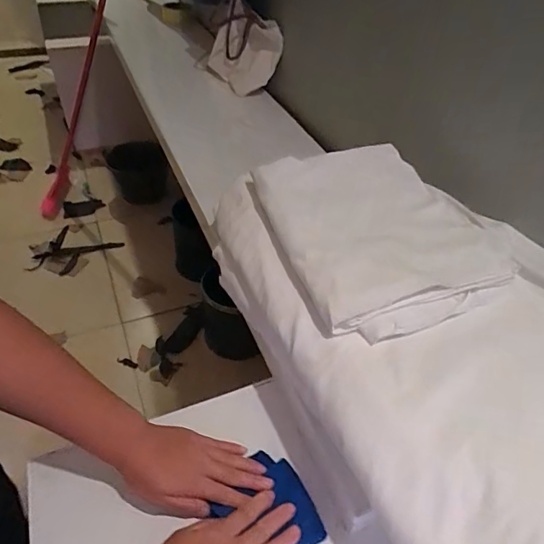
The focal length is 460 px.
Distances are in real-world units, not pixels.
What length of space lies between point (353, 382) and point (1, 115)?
8.559ft

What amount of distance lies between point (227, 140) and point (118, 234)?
2.535ft

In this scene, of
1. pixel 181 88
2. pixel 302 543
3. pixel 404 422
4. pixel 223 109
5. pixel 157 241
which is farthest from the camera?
pixel 157 241

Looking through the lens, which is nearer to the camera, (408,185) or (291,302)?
(291,302)

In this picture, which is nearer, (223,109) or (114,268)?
(223,109)

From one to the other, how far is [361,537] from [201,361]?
3.175 ft

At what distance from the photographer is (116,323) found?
147.8 centimetres

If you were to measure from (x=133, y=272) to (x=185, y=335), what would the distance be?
346mm

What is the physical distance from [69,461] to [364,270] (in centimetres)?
39.1

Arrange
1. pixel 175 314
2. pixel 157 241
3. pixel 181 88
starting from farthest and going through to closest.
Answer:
pixel 157 241, pixel 175 314, pixel 181 88

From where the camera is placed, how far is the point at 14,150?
6.942 ft

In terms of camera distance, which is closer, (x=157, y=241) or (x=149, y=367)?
(x=149, y=367)

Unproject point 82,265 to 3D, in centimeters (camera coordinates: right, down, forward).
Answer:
(-67.8, -2.2, 164.2)

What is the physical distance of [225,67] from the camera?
1142 mm

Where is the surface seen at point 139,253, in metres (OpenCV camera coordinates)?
(-0.491, -0.068, 1.708)

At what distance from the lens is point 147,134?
5.814ft

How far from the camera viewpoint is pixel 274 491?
0.485 m

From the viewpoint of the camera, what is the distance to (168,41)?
139.8 centimetres

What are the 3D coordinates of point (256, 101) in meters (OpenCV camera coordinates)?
(-0.037, -0.404, 1.087)

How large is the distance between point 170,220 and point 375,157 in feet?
3.975

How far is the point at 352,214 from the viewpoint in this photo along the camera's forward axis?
565mm

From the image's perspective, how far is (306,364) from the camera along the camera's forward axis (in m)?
0.456

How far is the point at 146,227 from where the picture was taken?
5.843 ft
